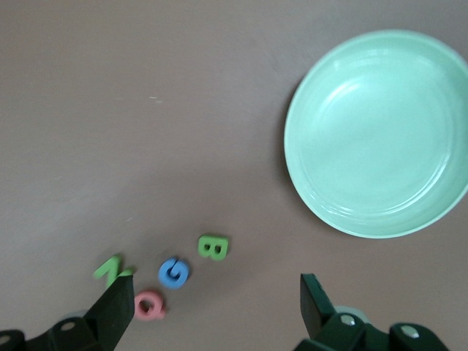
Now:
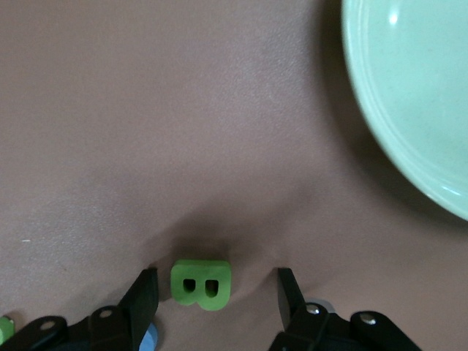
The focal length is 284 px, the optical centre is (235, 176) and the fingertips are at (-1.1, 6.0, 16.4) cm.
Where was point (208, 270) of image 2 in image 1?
[217, 241]
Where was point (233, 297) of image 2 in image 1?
[227, 255]
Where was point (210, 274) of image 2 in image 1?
[217, 243]
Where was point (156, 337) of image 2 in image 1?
[188, 270]
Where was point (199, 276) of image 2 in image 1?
[212, 243]
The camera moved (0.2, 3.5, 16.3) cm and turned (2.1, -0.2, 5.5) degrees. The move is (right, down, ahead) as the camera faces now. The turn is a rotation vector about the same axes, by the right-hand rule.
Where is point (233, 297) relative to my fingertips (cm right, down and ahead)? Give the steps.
Same point in image 1: (227, 255)
Lens distortion: small
Without the rotation = (227, 255) rotated by (-2.1, 0.2, -5.5) degrees = (236, 267)
Parallax in y = 267 - 297 = -30 px
Pixels from centre = 267 - 176 = 91 px
Depth = (focal length * move down - pixels from centre * move ahead) / parallax = (284 * 3.5 - 91 * 16.3) / (-30) = (994 - 1483.3) / (-30) = -489.3 / (-30) = 16.3 cm
Right of the camera = (x - centre x) * depth / focal length = (233 - 235) * 16.3 / 284 = -0.1 cm
Down from the camera = (y - centre y) * depth / focal length = (297 - 176) * 16.3 / 284 = 6.9 cm
From the fingertips = (right, down, depth) - fingertips = (-0.1, 6.9, 16.3) - (-1.1, 6.0, 16.4) = (1.0, 0.9, -0.1) cm
Is that point where the fingertips would close? yes
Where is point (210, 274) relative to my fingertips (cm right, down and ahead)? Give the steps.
Same point in image 1: (217, 243)
Lens distortion: small
Without the rotation = (217, 243) rotated by (-2.1, 0.2, -5.5) degrees = (225, 255)
Parallax in y = 255 - 274 = -19 px
Pixels from centre = 255 - 176 = 79 px
Depth = (focal length * move down - pixels from centre * move ahead) / parallax = (284 * 3.5 - 79 * 16.3) / (-19) = (994 - 1287.7) / (-19) = -293.7 / (-19) = 15.5 cm
Right of the camera = (x - centre x) * depth / focal length = (210 - 235) * 15.5 / 284 = -1.4 cm
Down from the camera = (y - centre y) * depth / focal length = (274 - 176) * 15.5 / 284 = 5.3 cm
From the fingertips = (right, down, depth) - fingertips = (-1.4, 5.3, 15.5) - (-1.1, 6.0, 16.4) = (-0.3, -0.7, -0.9) cm
Is that point where the fingertips would close? yes
